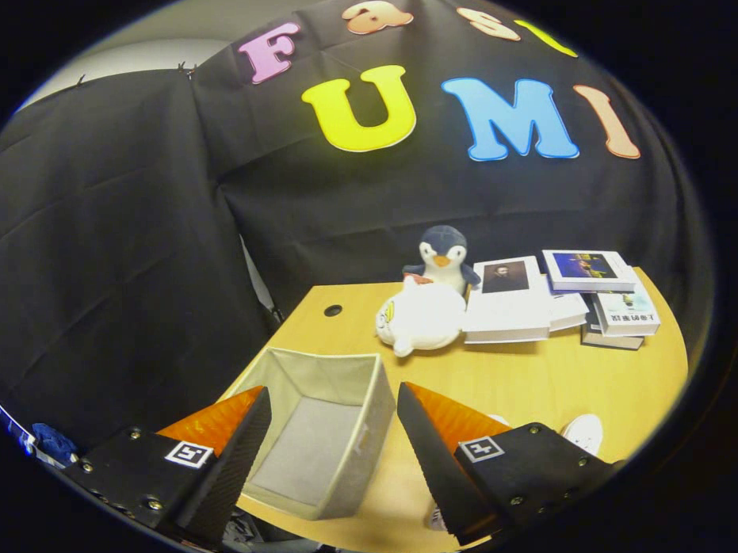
**Question:** Please verify whether the lens is less than 0.6m from the wooden table @ [531, 381]. (yes/no)
**Answer:** Yes.

**Question:** In three-dimensional space, how far apart are the white plush toy @ [420, 320] and the wooden table @ [531, 381], in metres? Just the number.
**Answer:** 0.258

**Question:** Give me the depth of the white plush toy @ [420, 320]. Measure in metres. Just the number.
**Answer:** 0.480

**Question:** What's the straight distance from the spot at pixel [417, 379] over to the spot at pixel [423, 397], in metres? Just the number.
**Answer:** 0.368

**Question:** Q: distance between the spot at pixel [438, 145] and the spot at pixel [364, 137], in metres? Just the number.
**Answer:** 0.221

**Question:** Straight-line distance, the spot at pixel [472, 161] to the spot at pixel [305, 474], in metres? Just the number.
**Answer:** 0.899

**Question:** Compute the depth of the spot at pixel [472, 161] in camera coordinates. Measure in metres. Just the number.
**Answer:** 0.626

**Question:** How much distance separates the camera from the spot at pixel [305, 474], in metres? Just the number.
**Answer:** 0.293

